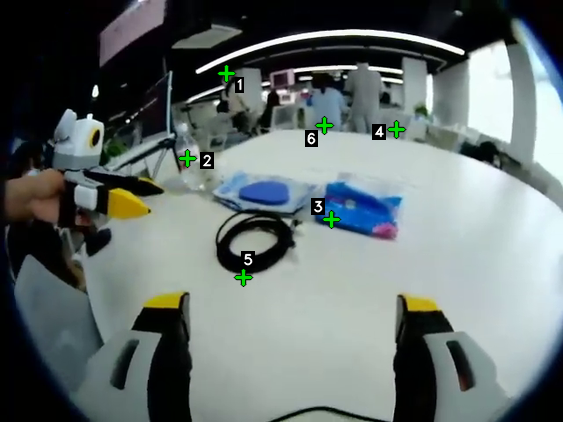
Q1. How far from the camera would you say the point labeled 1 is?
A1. The depth is 403.2 centimeters.

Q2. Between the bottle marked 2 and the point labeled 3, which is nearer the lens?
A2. Closer: the point labeled 3

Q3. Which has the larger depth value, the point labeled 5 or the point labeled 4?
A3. The point labeled 4 is the more distant one.

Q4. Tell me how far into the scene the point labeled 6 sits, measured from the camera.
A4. Estimated at 232.8 centimeters.

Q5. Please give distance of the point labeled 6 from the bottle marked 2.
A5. Around 233.8 centimeters, point to point.

